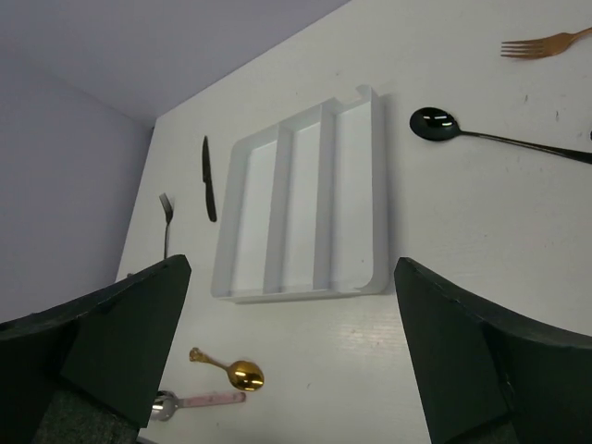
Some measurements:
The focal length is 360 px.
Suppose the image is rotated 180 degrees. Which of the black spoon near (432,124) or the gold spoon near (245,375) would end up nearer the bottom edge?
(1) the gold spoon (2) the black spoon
2
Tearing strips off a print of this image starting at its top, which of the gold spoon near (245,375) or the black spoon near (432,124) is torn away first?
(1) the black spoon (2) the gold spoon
1
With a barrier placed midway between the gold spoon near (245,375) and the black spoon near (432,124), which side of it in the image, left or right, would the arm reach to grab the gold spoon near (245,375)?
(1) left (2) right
1
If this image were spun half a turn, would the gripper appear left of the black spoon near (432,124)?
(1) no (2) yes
1
